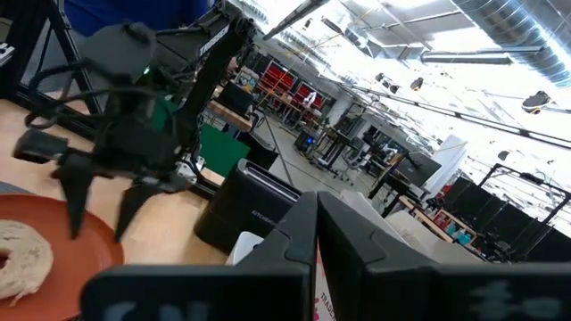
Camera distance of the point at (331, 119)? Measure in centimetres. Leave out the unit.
498.0
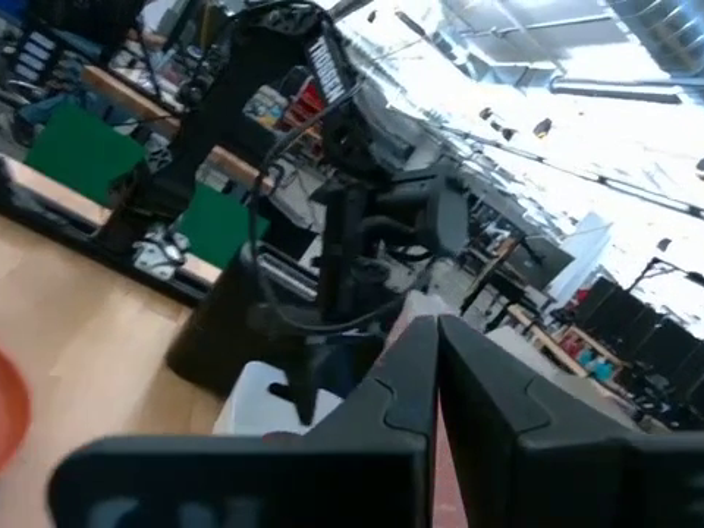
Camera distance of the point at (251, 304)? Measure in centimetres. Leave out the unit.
57.2
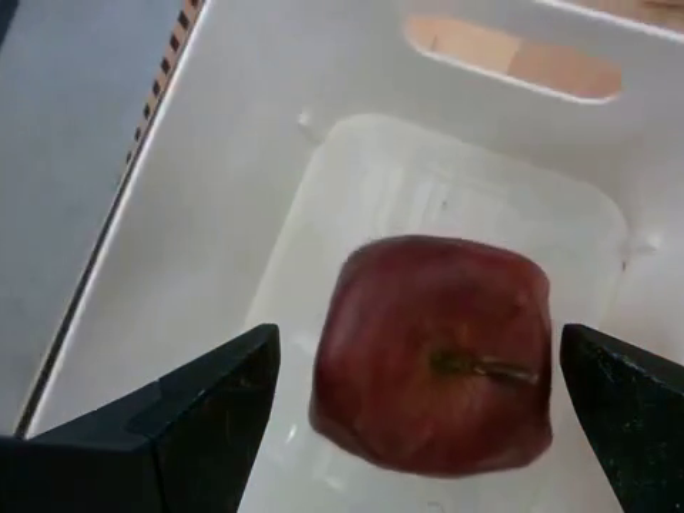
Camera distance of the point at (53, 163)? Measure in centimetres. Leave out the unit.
104.0
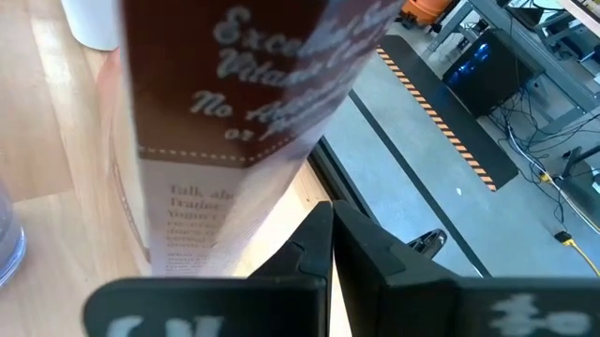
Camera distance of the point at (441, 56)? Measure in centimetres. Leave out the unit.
266.8
